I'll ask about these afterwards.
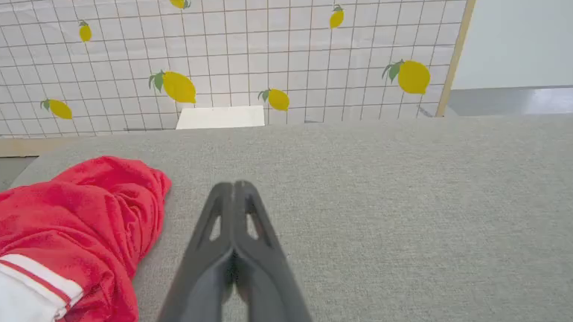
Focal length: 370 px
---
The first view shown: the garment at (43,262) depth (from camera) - 209 millimetres.
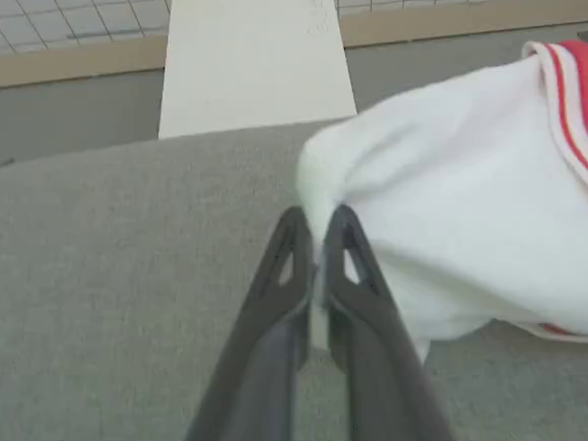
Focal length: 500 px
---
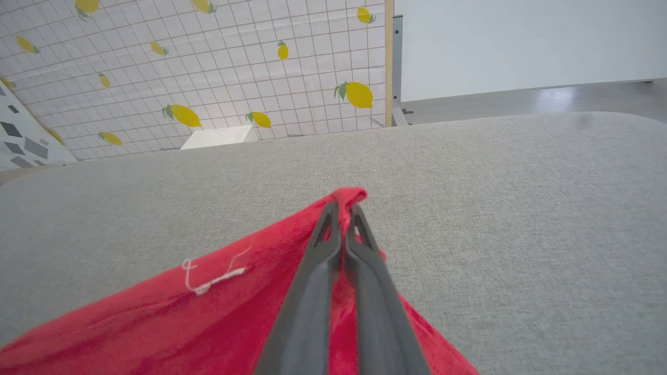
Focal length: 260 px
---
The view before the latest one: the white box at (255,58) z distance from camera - 617 millimetres.
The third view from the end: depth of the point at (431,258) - 290 millimetres.
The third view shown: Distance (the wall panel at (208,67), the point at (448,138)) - 763 millimetres.
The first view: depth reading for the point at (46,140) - 987 millimetres.
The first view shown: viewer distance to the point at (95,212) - 249 millimetres.
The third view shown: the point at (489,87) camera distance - 962 millimetres.
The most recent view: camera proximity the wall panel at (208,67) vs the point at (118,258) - The point at (118,258).
